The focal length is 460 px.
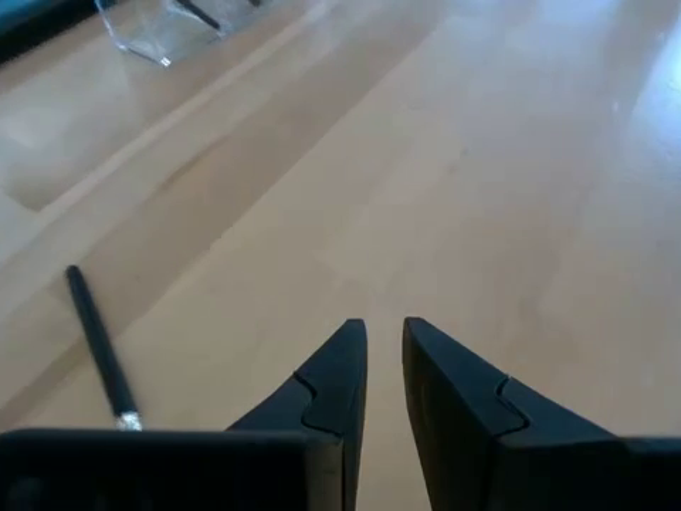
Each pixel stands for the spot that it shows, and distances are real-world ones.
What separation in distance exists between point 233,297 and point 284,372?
4.3cm

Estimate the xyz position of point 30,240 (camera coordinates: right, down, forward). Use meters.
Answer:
(-0.155, -0.007, 0.224)

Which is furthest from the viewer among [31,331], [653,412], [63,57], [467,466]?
[63,57]

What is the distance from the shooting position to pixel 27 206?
238mm

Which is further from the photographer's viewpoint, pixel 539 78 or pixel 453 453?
pixel 539 78

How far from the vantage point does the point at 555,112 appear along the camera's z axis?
0.883ft

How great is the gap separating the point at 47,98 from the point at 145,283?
0.178 metres

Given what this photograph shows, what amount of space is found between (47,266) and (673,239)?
0.294 metres

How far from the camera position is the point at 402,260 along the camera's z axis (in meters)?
0.211

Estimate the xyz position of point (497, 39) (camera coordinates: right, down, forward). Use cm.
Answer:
(10.7, -14.8, 31.7)

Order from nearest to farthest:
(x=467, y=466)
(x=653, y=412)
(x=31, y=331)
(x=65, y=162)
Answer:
(x=467, y=466) → (x=653, y=412) → (x=31, y=331) → (x=65, y=162)

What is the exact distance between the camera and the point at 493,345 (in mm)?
186

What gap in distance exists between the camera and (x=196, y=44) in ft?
1.071

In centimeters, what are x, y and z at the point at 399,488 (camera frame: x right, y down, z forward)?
(2.0, 8.0, 15.6)

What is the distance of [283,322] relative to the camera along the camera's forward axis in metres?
0.194

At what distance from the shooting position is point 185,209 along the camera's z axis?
234 millimetres

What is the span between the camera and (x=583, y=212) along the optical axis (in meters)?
0.225

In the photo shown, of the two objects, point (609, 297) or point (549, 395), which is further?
point (609, 297)

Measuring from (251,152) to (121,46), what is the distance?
0.528 ft

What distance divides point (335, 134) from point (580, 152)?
13.3cm

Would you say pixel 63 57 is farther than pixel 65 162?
Yes

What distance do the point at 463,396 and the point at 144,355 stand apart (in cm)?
15.7

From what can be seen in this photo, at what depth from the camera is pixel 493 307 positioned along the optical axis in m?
0.196
